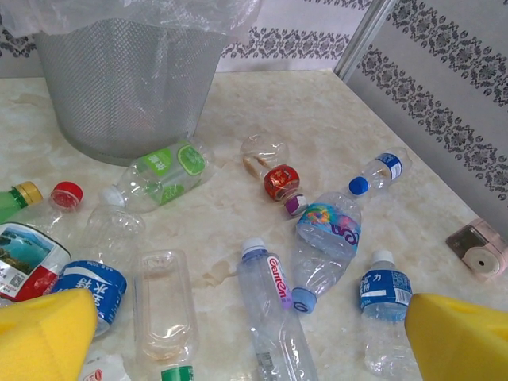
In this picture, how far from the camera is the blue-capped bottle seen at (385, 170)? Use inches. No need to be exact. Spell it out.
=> twenty-two inches
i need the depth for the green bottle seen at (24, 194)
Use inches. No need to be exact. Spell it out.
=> thirteen inches
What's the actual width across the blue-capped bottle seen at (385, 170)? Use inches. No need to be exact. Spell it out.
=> two inches
